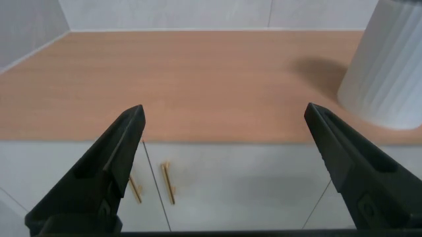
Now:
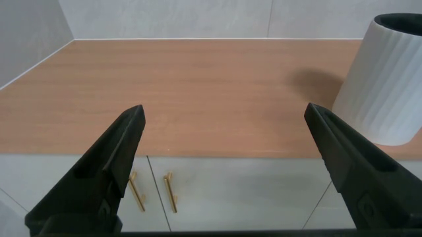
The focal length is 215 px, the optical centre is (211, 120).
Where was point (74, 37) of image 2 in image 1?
[71, 29]
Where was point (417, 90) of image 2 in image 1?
out of view
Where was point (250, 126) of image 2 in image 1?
[251, 112]
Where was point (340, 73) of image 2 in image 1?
[344, 61]
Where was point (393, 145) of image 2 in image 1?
[406, 129]
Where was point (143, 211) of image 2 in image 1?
[139, 203]
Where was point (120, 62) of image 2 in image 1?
[117, 52]
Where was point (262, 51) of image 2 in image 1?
[262, 40]
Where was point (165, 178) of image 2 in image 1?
[163, 166]
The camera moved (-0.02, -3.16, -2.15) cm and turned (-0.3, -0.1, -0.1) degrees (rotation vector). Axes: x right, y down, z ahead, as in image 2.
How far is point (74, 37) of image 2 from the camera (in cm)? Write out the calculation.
Same point in image 1: (71, 29)
Lens distortion: small
Without the rotation = (71, 29) rotated by (0.3, 0.1, 0.1) degrees = (71, 28)
Disparity in y = 28 - 37 = -9 px, too small to triangulate
Depth ≈ 86.0 cm
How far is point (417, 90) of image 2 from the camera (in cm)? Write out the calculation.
Same point in image 1: out of view, so can't triangulate
Depth ≈ 31.5 cm
